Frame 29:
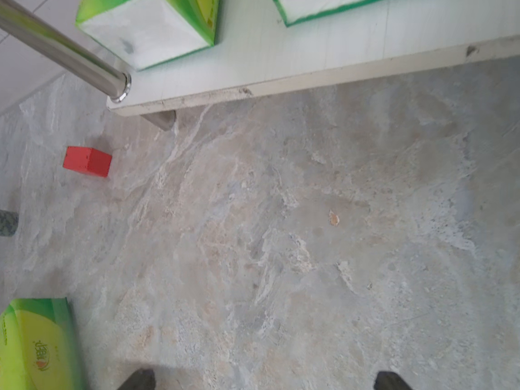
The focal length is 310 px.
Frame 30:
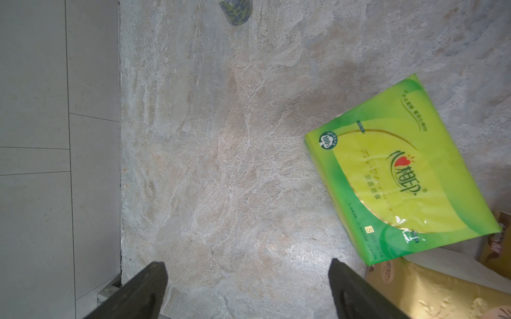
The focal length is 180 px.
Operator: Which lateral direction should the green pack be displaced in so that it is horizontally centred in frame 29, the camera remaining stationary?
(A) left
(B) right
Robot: (B)
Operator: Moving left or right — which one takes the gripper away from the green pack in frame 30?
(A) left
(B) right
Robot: (A)
